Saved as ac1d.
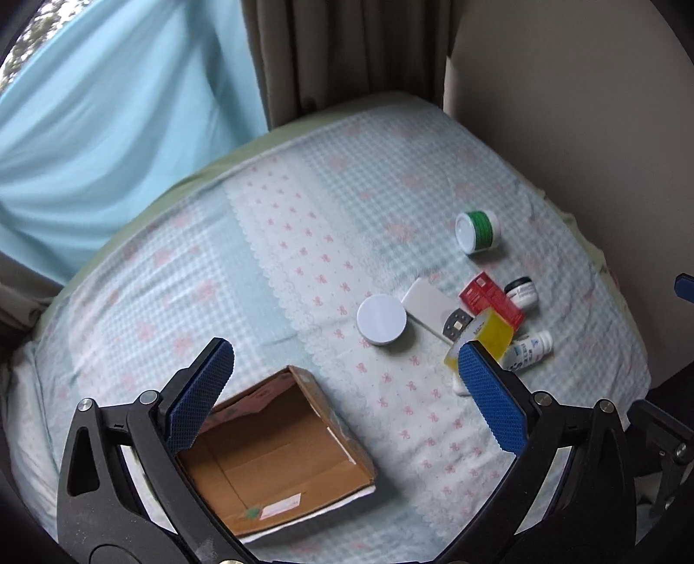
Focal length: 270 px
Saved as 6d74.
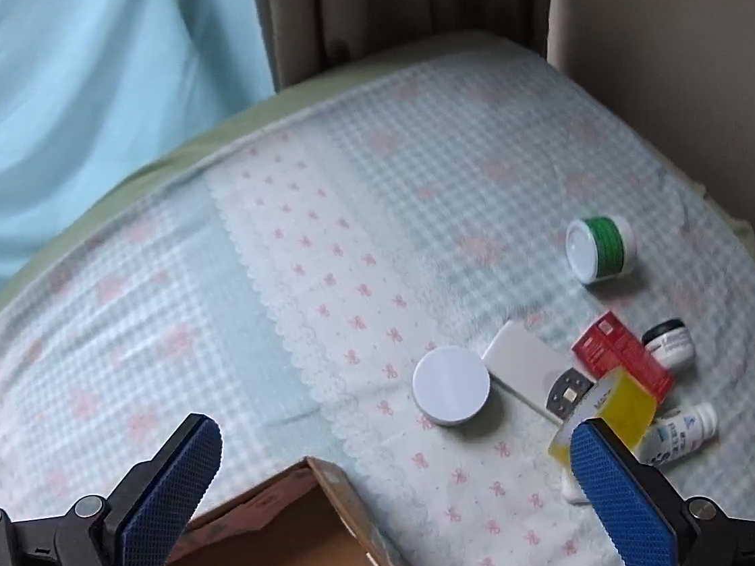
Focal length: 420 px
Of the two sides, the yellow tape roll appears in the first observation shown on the right.
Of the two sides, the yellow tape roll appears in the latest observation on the right.
